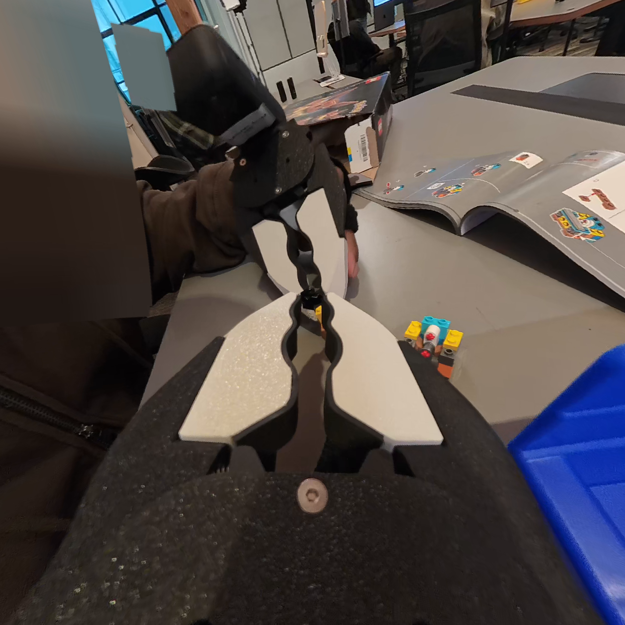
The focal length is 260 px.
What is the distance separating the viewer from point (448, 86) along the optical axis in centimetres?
60.9

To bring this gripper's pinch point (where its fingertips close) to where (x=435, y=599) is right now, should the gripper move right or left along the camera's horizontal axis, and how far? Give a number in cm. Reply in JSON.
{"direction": "right", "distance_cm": 1.9}

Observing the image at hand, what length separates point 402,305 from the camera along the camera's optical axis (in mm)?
222

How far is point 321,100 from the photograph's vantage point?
1.755 feet

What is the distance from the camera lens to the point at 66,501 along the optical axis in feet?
0.60

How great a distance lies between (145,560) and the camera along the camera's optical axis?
4.2 cm

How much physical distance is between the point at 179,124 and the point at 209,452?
219.0cm

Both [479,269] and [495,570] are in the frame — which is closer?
[495,570]

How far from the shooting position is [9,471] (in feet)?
0.54

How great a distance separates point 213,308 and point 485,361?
260 millimetres

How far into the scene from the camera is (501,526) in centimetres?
5.0

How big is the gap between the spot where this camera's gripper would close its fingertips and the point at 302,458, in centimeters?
10.1

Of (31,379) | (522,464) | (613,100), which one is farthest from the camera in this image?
(613,100)

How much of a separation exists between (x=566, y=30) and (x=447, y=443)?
18.893 feet

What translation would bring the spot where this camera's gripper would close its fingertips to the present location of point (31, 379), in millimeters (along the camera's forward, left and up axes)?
(43, 202, -56)

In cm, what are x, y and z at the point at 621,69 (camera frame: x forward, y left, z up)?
(40.3, -47.5, 37.4)

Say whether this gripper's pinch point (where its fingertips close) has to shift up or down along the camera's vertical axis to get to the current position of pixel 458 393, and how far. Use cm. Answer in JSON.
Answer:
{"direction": "down", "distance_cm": 3.2}

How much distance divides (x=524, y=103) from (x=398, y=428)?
0.60 meters

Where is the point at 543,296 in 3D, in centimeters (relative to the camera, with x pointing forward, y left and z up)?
(19.0, -16.7, 1.1)

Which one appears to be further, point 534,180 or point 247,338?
point 534,180

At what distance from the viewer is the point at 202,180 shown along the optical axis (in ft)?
0.96

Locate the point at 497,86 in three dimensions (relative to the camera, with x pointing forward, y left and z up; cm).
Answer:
(51.3, -36.2, 44.3)

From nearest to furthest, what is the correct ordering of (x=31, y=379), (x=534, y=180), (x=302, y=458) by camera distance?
1. (x=302, y=458)
2. (x=31, y=379)
3. (x=534, y=180)

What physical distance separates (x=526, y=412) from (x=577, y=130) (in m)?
0.39

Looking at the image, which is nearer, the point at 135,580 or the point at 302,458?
the point at 135,580

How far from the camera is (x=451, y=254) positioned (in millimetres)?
246

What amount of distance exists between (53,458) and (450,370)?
0.909 feet
